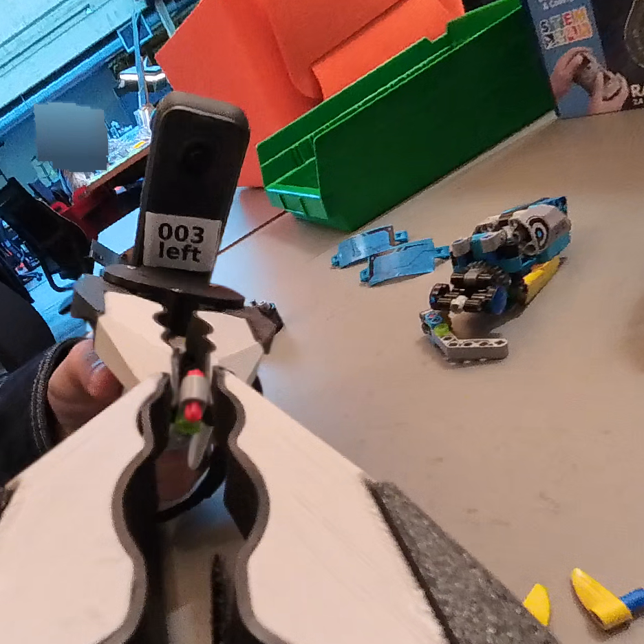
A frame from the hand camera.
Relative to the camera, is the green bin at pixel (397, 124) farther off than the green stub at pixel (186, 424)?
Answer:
Yes.
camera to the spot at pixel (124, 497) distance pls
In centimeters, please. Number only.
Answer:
8.4
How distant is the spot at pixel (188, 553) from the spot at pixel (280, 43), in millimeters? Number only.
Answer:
652
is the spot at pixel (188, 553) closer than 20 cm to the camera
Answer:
No.
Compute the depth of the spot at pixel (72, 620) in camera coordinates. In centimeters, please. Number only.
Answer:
6.0
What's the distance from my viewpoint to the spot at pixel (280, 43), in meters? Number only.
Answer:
0.751
